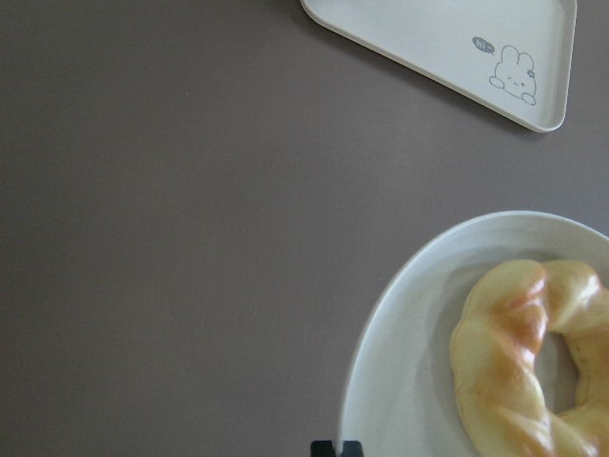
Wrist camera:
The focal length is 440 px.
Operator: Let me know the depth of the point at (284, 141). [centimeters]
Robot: 38 centimeters
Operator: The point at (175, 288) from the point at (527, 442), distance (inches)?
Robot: 9 inches
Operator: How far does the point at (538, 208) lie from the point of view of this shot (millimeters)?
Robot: 440 millimeters
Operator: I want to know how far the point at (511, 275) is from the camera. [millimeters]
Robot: 192 millimeters
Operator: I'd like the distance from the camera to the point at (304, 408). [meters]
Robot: 0.33 meters
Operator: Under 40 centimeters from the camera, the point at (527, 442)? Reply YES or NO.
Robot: YES
